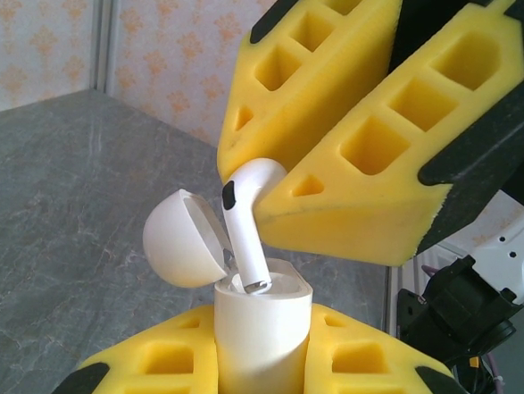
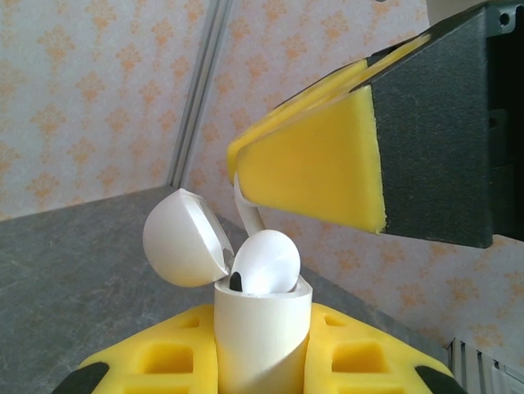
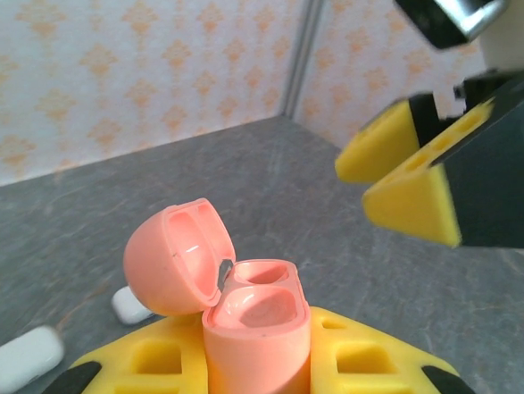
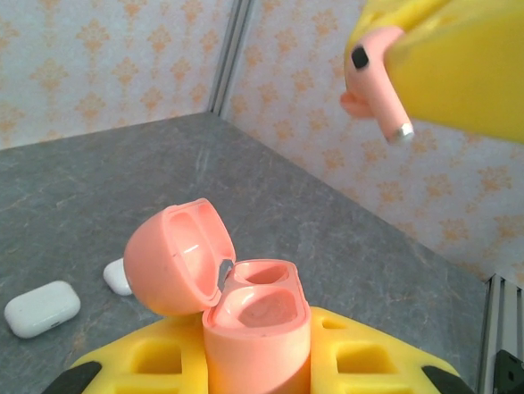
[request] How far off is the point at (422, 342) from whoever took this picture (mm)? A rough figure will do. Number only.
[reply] 478
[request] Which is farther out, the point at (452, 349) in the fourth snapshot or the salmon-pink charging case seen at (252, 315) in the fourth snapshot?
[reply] point at (452, 349) in the fourth snapshot
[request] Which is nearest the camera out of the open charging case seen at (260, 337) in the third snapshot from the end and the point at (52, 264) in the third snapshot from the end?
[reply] open charging case seen at (260, 337) in the third snapshot from the end
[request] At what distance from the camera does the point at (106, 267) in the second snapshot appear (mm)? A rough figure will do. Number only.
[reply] 543
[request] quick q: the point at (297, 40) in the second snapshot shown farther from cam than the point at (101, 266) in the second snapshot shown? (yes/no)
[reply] Yes.
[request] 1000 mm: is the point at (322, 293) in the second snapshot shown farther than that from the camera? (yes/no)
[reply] No.
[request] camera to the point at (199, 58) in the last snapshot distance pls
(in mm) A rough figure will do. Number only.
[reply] 793
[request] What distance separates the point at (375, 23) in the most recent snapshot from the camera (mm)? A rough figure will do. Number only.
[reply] 92
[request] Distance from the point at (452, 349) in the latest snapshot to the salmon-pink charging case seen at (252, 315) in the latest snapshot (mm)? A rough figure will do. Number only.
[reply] 522
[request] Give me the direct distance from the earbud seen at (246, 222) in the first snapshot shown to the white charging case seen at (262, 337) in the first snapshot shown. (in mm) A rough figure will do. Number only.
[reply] 23
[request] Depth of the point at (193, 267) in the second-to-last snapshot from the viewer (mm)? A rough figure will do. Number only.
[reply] 78
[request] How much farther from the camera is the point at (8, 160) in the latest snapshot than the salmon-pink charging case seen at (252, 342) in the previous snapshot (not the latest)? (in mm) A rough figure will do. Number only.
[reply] 445
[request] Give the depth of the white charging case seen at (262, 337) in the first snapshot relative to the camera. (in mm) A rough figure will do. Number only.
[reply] 66
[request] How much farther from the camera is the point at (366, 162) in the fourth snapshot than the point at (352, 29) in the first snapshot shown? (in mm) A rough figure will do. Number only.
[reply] 673
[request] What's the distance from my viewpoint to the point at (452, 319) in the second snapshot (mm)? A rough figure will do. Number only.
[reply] 680
